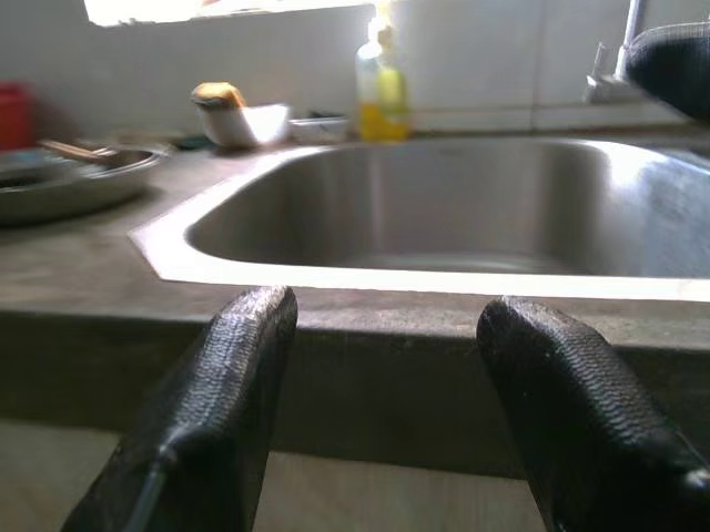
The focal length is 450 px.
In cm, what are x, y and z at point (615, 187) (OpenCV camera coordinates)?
(30.5, -9.3, 53.6)

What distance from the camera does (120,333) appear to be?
212 mm

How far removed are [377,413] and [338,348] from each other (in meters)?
0.038

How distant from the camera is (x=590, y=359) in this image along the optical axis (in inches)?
2.70

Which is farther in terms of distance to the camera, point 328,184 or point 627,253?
point 328,184

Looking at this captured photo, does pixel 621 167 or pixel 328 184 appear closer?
pixel 621 167

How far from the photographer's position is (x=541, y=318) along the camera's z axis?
84mm

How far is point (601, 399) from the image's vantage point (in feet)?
0.204

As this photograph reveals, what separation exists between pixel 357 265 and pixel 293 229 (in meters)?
0.133

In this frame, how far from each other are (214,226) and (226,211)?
0.032 meters

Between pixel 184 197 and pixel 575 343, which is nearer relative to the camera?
pixel 575 343

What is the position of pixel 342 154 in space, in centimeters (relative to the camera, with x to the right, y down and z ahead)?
(-2.3, -15.3, 62.4)

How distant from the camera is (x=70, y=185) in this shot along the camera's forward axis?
0.352 m

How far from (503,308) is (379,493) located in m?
0.195

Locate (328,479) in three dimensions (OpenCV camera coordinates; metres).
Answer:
(-0.017, 0.120, 0.253)

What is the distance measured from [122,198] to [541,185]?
503 millimetres

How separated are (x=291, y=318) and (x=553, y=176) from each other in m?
0.579

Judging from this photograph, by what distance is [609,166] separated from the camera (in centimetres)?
54.2

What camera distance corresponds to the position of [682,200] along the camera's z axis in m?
0.440

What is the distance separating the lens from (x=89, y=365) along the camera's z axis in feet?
0.739

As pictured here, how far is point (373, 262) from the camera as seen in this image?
0.674 meters

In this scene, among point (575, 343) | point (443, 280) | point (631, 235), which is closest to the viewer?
point (575, 343)

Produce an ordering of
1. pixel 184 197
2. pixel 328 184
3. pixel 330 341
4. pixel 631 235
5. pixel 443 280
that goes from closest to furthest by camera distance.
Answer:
1. pixel 330 341
2. pixel 443 280
3. pixel 184 197
4. pixel 631 235
5. pixel 328 184
